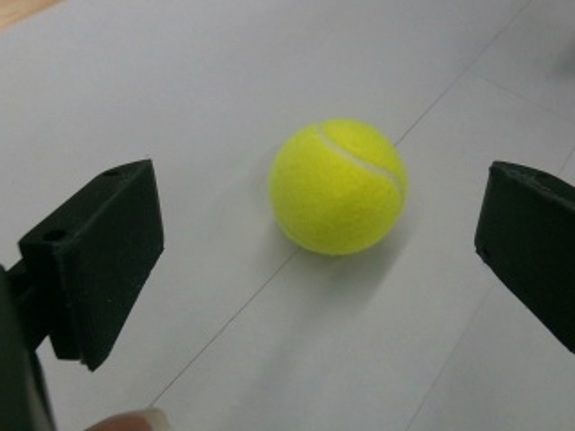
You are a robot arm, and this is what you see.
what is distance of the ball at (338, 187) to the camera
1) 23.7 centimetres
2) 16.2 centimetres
2
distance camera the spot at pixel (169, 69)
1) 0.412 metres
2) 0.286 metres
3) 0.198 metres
2
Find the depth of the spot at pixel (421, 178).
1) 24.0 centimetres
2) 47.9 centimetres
1
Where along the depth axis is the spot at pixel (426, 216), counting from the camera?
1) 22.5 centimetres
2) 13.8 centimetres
1
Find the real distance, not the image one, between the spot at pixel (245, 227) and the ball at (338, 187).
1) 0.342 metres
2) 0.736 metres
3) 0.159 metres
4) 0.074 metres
4
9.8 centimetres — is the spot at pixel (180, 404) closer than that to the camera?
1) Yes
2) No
2
